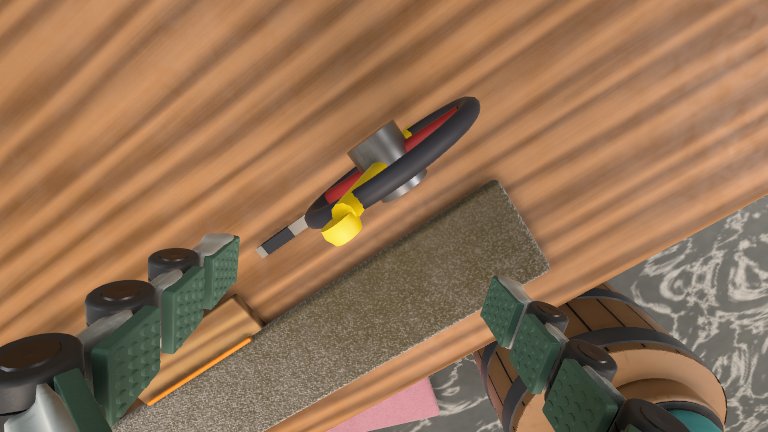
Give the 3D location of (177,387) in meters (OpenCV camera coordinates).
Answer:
(-0.349, 0.290, 0.531)

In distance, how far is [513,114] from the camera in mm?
420

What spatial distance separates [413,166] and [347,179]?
0.394ft

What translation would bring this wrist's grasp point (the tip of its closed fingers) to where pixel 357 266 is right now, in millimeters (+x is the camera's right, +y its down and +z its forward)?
(-33, 47, 328)

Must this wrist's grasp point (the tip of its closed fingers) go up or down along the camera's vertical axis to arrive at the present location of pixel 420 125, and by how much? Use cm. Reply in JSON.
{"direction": "up", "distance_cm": 12.7}

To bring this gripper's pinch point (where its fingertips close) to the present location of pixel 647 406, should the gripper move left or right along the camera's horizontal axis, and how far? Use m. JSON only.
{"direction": "right", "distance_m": 0.077}

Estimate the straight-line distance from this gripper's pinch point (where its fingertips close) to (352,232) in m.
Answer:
0.058

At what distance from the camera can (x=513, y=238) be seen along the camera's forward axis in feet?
1.472

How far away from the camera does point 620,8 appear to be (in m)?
0.381

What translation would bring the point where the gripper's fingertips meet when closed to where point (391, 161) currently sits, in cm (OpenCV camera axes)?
(1.4, -7.5, 11.9)

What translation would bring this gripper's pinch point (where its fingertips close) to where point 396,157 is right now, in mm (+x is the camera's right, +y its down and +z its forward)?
(18, -78, 120)

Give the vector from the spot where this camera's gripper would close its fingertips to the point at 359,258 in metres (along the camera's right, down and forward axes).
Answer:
(-0.031, 0.037, 0.340)

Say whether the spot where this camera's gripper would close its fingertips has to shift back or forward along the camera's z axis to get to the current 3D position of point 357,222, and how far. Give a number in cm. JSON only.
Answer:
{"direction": "forward", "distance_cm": 5.7}

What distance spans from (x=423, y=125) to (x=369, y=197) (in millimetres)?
164

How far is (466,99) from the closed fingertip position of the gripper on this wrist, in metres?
0.173

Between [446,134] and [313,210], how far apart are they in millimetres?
131

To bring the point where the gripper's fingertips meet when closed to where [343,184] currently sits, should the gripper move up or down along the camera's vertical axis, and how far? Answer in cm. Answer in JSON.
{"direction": "up", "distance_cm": 6.0}

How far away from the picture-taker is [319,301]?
483 millimetres

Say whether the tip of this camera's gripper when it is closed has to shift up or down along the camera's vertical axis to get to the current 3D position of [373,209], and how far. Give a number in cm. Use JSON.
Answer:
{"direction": "up", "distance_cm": 3.8}

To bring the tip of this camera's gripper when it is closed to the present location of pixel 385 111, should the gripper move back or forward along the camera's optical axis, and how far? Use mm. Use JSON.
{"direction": "forward", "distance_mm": 272}
